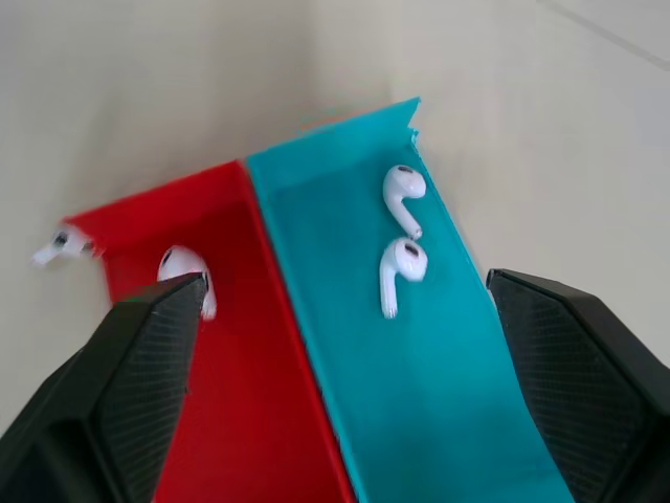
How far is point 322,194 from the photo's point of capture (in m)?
0.260

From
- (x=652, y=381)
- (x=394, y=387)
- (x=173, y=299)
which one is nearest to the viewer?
(x=652, y=381)

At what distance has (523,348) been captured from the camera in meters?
0.087

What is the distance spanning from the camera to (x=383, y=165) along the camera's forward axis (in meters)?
0.266

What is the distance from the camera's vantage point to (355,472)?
0.671 feet

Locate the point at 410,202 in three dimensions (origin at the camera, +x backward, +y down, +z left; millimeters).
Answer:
(-257, -30, -51)

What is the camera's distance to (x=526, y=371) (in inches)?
3.40

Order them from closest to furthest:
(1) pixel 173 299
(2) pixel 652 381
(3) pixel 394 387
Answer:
1. (2) pixel 652 381
2. (1) pixel 173 299
3. (3) pixel 394 387

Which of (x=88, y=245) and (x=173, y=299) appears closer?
(x=173, y=299)

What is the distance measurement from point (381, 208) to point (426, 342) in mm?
85

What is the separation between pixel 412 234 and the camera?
243 mm

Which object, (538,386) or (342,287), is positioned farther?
(342,287)

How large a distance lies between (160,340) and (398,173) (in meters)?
0.192

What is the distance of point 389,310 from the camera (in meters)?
0.231

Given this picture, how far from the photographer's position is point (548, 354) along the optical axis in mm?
77

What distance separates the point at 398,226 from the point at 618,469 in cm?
19.7

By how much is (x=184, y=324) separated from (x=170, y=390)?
0.049ft

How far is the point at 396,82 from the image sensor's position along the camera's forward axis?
0.962 feet

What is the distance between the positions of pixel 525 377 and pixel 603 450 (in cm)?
2.4

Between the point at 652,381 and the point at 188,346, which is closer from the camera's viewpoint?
the point at 652,381

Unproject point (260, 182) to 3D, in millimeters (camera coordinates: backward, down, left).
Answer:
(-246, -41, 41)

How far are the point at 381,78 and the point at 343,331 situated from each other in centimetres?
18.3

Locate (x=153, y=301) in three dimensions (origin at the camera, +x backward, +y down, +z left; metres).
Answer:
(-0.075, 0.009, 0.032)
